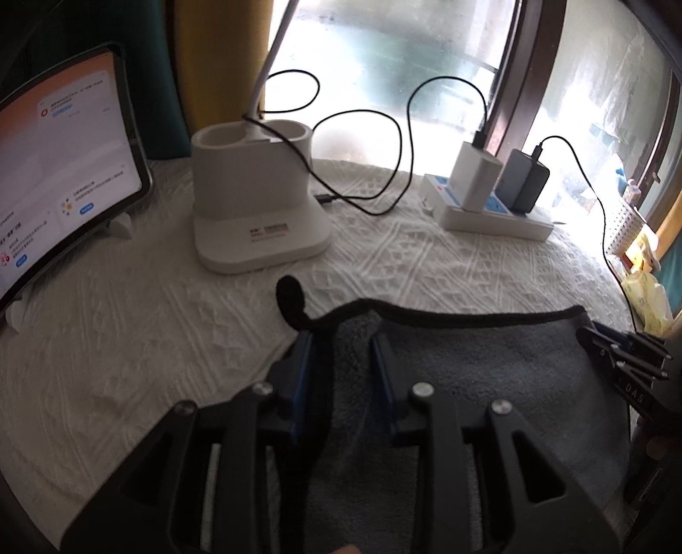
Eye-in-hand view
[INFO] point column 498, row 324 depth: 6 in
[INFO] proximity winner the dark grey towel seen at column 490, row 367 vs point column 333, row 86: the dark grey towel seen at column 490, row 367
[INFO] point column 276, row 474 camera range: 3 in
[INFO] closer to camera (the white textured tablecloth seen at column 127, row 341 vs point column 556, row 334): the white textured tablecloth seen at column 127, row 341
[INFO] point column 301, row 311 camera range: 6 in
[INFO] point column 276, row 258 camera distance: 7 in
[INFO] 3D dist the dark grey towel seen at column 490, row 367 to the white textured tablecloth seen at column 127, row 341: 9 in
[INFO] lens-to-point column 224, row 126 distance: 6 in
